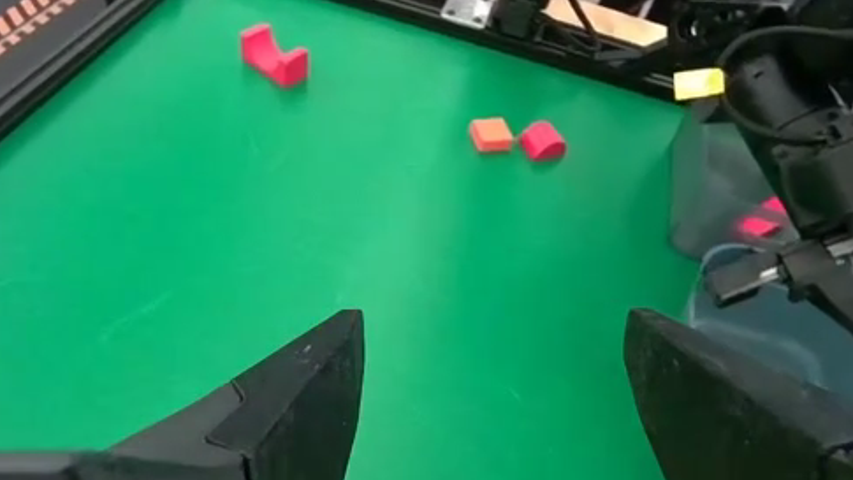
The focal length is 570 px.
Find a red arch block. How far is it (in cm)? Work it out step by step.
Location: (284, 65)
Opposite edges: (242, 35), (307, 76)
Size in the image = sqrt((307 - 242)^2 + (76 - 35)^2) = 77 px
Physical size: about 7.3 cm
Distance from the camera = focal length * physical size / size in the image = 570 * 7.3 / 77 = 54.0 cm
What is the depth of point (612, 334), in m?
0.434
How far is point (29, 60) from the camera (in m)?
1.735
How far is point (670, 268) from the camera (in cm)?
48.8
